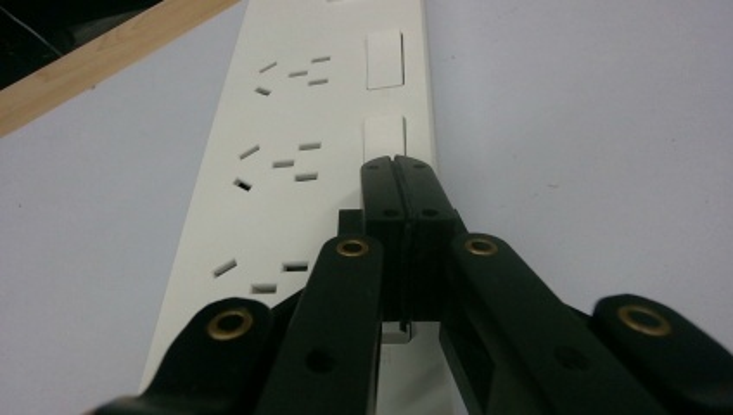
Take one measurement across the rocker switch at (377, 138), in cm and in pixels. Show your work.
True span ≈ 1.4 cm
Edge pixels: (363, 138), (403, 138)
Apparent span = 403 - 363 = 40 px
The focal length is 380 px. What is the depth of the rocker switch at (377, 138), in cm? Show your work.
Depth = focal length × true span / apparent span = 380 × 1.4 / 40 = 13.3 cm
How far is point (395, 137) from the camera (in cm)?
12.8
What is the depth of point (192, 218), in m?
0.13
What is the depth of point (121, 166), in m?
0.19
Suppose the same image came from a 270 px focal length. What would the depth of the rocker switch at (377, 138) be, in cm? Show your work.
Depth = focal length × true span / apparent span = 270 × 1.4 / 40 = 9.4 cm
